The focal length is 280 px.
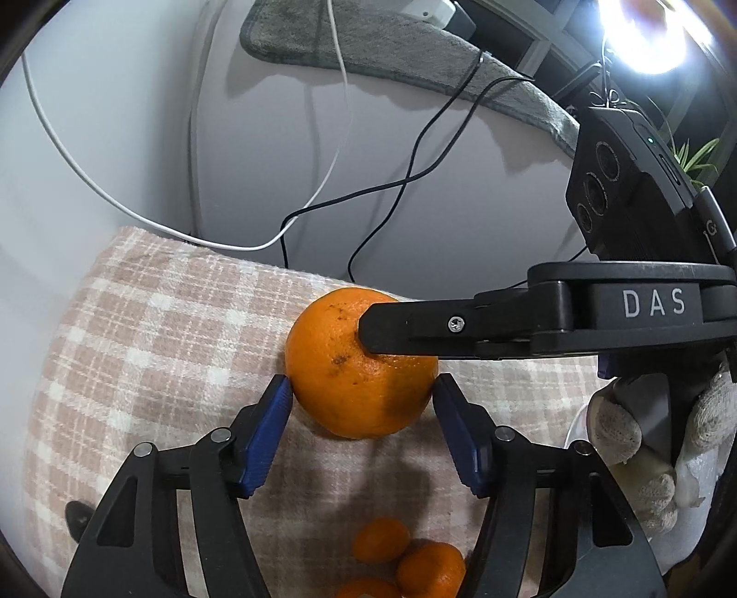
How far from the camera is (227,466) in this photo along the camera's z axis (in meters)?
0.064

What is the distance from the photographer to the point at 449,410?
0.097 metres

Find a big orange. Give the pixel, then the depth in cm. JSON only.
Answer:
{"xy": [359, 368], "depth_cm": 10.7}

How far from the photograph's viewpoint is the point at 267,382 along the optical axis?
14.4 cm

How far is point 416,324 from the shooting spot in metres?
0.088

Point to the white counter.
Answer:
(115, 115)

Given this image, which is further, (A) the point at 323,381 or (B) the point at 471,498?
(B) the point at 471,498

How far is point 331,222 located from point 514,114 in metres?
0.251

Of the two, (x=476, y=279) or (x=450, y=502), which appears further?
(x=476, y=279)

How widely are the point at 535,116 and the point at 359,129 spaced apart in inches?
7.29

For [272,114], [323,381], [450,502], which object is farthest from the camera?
[272,114]

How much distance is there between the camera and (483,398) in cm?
18.6

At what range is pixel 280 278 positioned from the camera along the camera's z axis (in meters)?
0.184

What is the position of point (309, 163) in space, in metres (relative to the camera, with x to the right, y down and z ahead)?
(-0.059, -0.154, 0.277)

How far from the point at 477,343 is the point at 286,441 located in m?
0.107

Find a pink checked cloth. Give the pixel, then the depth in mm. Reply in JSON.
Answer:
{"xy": [138, 350], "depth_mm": 122}

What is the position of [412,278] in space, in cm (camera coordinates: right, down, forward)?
(7.3, -4.2, 42.3)

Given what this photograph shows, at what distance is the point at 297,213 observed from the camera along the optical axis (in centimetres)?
24.1

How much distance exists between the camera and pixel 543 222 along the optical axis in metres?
0.328
